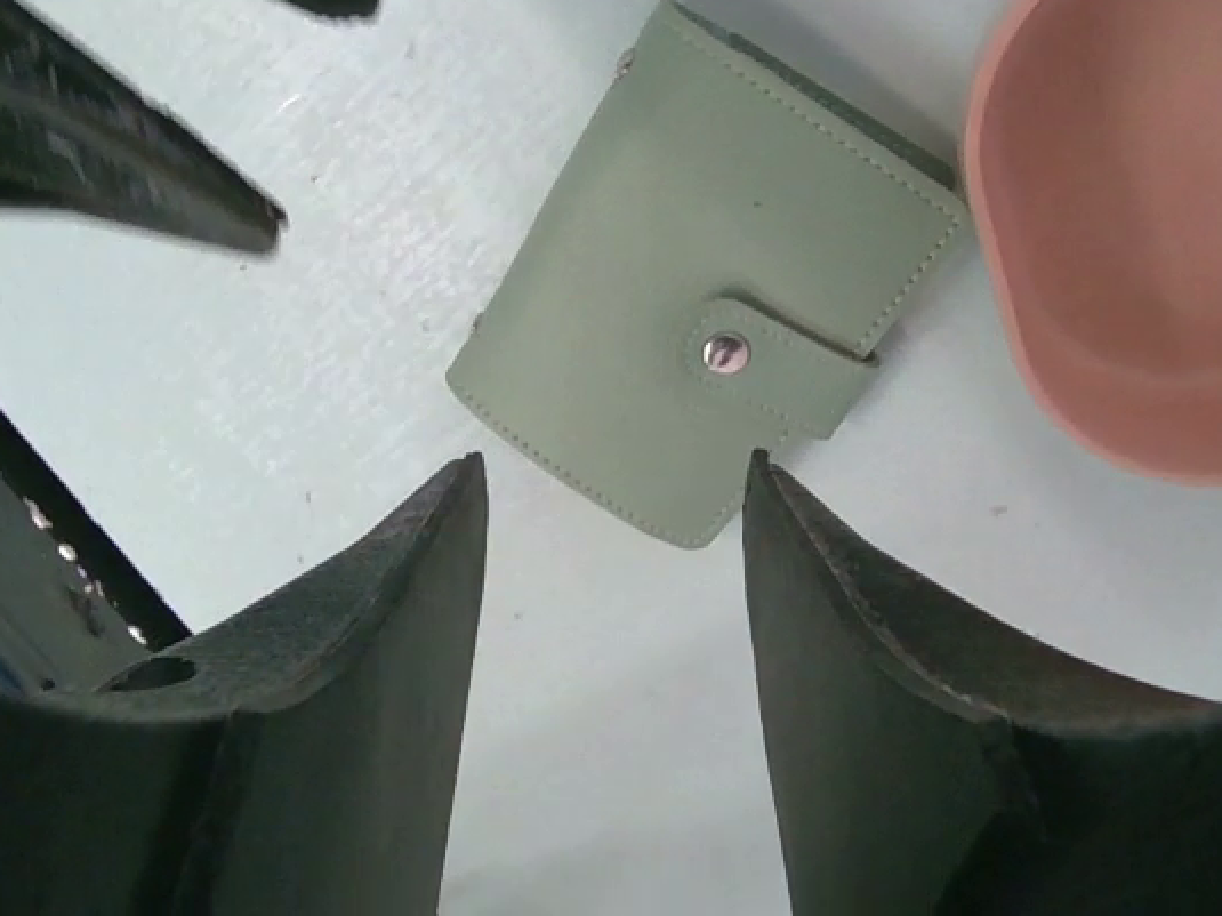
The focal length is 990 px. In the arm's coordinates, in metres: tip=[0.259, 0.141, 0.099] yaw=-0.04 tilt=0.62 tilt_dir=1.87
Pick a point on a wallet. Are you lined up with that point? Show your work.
Wallet: pixel (745, 225)
Spot straight below the gripper: (690, 348)
Gap right in the image ≈ 0.011 m
Gap up in the image ≈ 0.026 m
Image right, in the arm's axes = (cos(yaw), sin(yaw)) = (cos(-0.04), sin(-0.04)) = (0.999, -0.040)
Image up, in the arm's axes = (-sin(yaw), cos(yaw)) = (0.040, 0.999)
Move = gap right · image right + gap up · image up = 0.011 · (0.999, -0.040) + 0.026 · (0.040, 0.999) = (0.012, 0.026) m
Goal = tip + move = (0.259, 0.141) + (0.012, 0.026) = (0.271, 0.167) m
Length of the move = √(0.012² + 0.026²) = 0.029 m
Lined up (within 0.02 m)? 0.029 ≥ 0.02, so no
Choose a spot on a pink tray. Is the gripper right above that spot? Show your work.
Pink tray: pixel (1115, 149)
Spot straight below the gripper: (690, 348)
Gap right in the image ≈ 0.084 m
Gap up in the image ≈ 0.043 m
Image right, in the arm's axes = (cos(yaw), sin(yaw)) = (cos(-0.04), sin(-0.04)) = (0.999, -0.040)
Image up, in the arm's axes = (-sin(yaw), cos(yaw)) = (0.040, 0.999)
Move = gap right · image right + gap up · image up = 0.084 · (0.999, -0.040) + 0.043 · (0.040, 0.999) = (0.086, 0.040) m
Goal = tip + move = (0.259, 0.141) + (0.086, 0.040) = (0.345, 0.181) m
Length of the move = √(0.086² + 0.040²) = 0.095 m
Lined up (within 0.02 m)? 0.095 ≥ 0.02, so no
